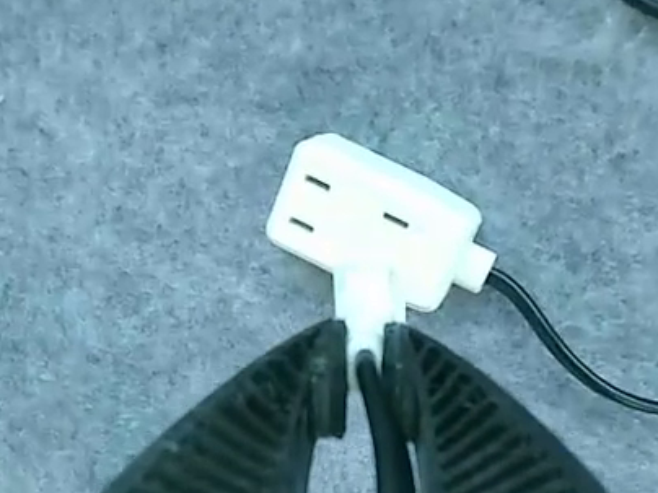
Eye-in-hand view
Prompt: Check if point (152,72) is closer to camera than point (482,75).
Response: Nope

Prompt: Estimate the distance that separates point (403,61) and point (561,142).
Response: 1.8 inches

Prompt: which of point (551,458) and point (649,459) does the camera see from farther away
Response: Point (649,459)

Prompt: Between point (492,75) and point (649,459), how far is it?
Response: 4.3 inches

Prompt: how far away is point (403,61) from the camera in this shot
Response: 7.5 inches

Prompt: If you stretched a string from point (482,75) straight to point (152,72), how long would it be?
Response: 3.8 inches

